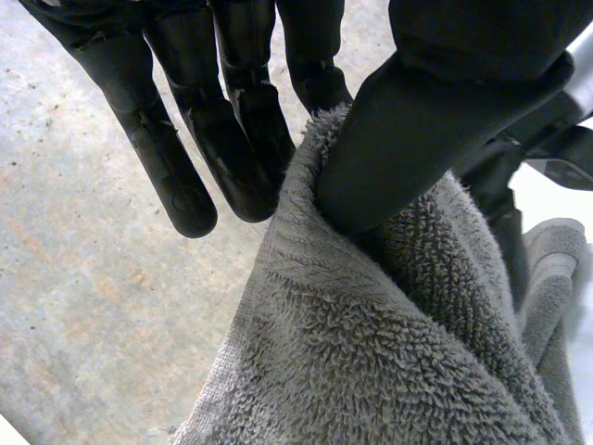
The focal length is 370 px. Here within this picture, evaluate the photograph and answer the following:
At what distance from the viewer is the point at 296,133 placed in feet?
2.837

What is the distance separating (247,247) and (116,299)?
0.917 feet

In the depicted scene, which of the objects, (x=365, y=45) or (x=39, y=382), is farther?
(x=365, y=45)

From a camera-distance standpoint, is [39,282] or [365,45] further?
[365,45]

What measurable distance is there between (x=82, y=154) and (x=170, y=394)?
518mm

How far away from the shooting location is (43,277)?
693mm

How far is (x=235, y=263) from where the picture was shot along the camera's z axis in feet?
2.556

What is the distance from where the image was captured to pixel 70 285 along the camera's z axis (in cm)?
70.1

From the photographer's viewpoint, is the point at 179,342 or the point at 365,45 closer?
the point at 179,342

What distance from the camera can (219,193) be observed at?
0.794 m

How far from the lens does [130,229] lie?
2.438ft

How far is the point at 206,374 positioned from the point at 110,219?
369mm

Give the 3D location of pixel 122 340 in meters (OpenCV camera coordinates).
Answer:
(-0.340, 0.224, 0.704)

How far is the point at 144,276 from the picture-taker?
2.406 feet

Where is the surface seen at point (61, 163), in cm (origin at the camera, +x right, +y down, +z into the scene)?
(-48.0, -12.6, 73.4)

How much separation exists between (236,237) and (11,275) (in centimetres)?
42.9

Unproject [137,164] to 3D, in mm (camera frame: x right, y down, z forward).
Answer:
(-339, -129, 768)

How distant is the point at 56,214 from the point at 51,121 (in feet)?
0.644

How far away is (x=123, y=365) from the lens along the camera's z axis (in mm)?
697

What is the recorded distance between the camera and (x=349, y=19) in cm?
95.6

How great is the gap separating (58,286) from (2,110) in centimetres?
37.4
